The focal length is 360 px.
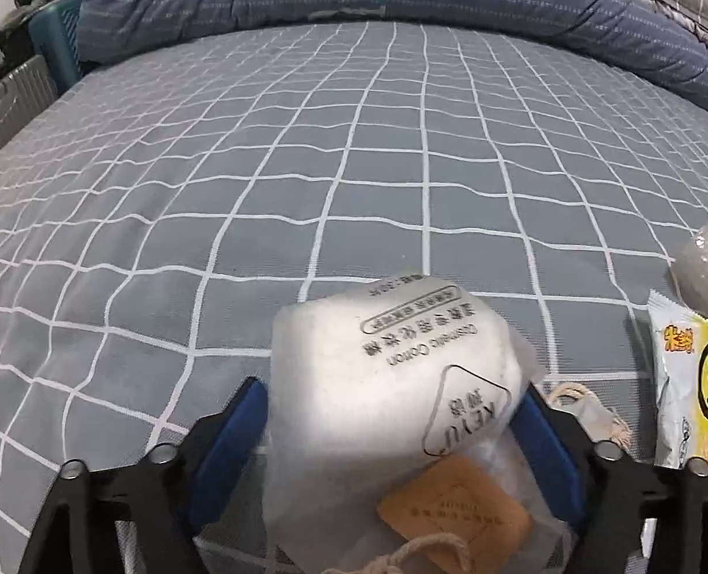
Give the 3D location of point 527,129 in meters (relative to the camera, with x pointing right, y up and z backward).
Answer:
(0.138, 0.129, -0.244)

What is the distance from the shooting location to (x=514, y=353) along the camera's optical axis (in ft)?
0.289

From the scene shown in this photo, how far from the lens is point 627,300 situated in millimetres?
133

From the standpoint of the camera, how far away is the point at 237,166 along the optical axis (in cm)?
21.0

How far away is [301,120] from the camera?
0.250 meters

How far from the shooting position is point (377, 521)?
7.6 centimetres

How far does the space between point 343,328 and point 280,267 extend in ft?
0.235

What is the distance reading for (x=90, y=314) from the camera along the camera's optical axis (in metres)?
0.141

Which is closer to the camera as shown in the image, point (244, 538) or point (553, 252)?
point (244, 538)

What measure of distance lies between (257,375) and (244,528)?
54mm

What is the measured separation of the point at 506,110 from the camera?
0.269 meters

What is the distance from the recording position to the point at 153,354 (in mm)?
129

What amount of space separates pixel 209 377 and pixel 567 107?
0.394 m

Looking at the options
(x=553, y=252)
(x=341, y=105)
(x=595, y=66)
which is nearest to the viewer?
(x=553, y=252)

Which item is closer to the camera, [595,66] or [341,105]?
[341,105]

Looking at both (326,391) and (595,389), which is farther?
(595,389)

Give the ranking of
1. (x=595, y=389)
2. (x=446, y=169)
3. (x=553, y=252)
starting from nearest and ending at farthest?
(x=595, y=389) → (x=553, y=252) → (x=446, y=169)

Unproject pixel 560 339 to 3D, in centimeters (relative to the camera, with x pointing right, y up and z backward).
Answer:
(8.2, -2.1, -12.4)

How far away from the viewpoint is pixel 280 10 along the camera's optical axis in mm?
519

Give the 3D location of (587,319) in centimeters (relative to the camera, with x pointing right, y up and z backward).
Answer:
(9.9, -1.4, -12.9)

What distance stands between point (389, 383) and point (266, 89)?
0.330 metres

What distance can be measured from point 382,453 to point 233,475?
4.0 centimetres

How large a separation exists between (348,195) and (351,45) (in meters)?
0.377
